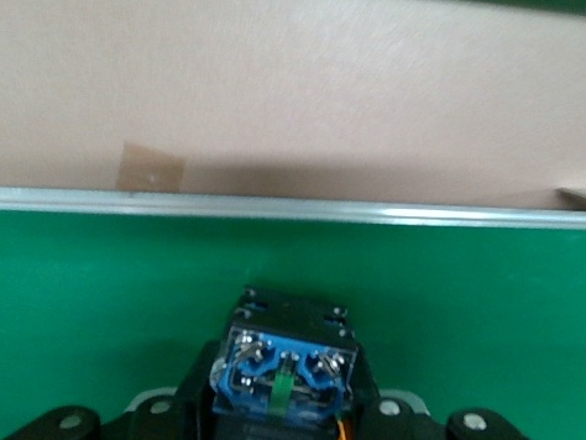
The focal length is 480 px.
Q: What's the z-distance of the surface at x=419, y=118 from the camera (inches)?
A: 8.3in
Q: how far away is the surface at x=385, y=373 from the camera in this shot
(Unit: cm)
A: 16.5cm
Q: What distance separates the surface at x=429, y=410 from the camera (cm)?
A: 16.7cm
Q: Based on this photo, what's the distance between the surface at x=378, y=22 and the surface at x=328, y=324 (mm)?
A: 136mm
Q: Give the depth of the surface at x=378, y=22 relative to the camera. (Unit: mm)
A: 203mm
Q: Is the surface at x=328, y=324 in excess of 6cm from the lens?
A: yes
